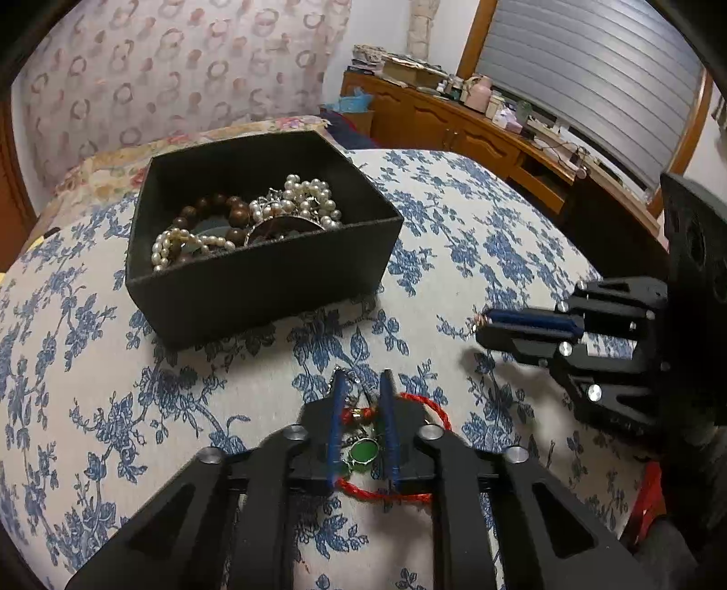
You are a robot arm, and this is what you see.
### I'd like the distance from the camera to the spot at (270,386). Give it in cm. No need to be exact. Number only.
12

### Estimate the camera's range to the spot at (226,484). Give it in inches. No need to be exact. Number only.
2

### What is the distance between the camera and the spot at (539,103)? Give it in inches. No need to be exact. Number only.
45

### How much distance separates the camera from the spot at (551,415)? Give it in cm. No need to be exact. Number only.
14

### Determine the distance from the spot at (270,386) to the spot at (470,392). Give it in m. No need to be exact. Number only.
0.11

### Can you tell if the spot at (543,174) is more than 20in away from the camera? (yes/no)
yes

